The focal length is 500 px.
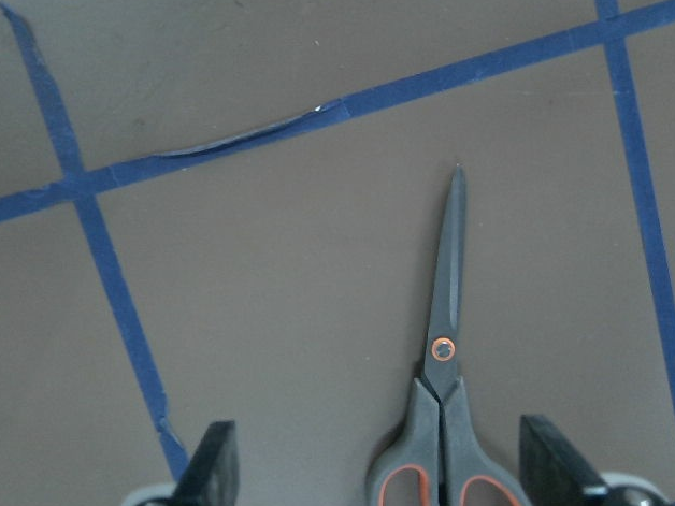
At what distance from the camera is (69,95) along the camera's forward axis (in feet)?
0.681

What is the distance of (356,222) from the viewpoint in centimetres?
22.1

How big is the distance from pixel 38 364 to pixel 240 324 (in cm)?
9.1

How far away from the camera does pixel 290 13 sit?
20.8cm

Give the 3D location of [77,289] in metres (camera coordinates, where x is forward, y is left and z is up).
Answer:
(0.218, 0.114, -0.016)

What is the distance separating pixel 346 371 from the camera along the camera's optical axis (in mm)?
230

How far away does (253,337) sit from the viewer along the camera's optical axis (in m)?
0.225

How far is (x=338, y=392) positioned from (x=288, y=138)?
0.117 metres

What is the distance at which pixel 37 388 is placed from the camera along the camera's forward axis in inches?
8.78

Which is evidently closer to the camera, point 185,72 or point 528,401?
point 185,72

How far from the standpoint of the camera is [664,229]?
228mm

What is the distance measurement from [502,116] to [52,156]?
7.62 inches

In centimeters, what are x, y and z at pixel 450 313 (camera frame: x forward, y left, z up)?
(22.3, -5.1, -2.7)

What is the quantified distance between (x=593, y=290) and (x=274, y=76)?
0.568 feet

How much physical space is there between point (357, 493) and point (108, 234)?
16.6 centimetres

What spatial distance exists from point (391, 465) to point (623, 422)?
11.6 cm

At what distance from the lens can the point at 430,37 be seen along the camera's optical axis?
0.212 metres

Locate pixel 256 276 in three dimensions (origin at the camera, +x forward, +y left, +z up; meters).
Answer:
(0.222, 0.036, -0.011)

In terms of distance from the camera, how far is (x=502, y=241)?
0.225m

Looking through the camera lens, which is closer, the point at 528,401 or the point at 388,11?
the point at 388,11
